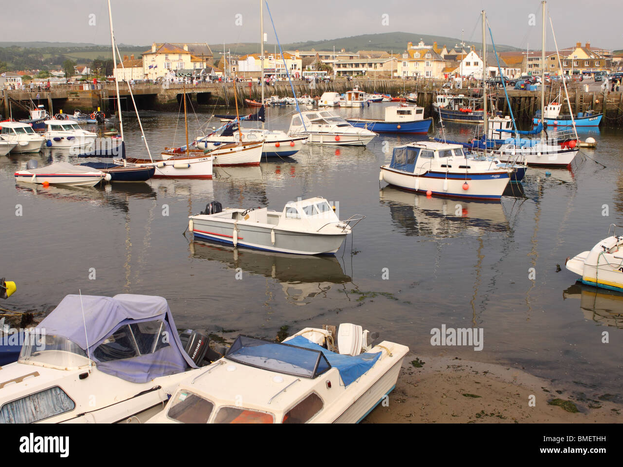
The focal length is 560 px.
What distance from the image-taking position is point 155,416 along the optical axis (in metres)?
7.97

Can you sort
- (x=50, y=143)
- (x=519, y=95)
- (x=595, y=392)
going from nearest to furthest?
(x=595, y=392), (x=50, y=143), (x=519, y=95)

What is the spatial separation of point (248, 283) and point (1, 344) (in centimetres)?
806

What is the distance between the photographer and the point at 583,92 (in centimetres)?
6393

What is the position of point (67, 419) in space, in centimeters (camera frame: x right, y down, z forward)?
(-348, 265, 805)

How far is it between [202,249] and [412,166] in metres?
13.3

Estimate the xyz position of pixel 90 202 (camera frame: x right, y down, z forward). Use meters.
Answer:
(-11.01, -1.54, 28.12)

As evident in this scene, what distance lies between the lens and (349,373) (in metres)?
9.00

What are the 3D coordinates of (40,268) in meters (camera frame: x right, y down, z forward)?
(-8.72, 1.14, 18.22)

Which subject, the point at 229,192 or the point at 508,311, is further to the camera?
the point at 229,192

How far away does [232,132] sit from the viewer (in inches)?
1623

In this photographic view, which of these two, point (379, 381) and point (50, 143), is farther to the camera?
point (50, 143)

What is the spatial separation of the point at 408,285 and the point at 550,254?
238 inches

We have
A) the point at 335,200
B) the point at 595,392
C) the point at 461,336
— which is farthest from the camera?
the point at 335,200

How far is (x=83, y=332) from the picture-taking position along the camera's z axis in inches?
357

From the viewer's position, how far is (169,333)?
996 cm

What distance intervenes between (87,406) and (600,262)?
1382 centimetres

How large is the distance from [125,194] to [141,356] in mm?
22168

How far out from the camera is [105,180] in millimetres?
31540

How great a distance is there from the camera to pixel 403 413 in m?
9.79

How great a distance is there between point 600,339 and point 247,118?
3623cm

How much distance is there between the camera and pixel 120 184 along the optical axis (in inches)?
1268

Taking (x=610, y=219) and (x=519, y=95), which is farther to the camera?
(x=519, y=95)
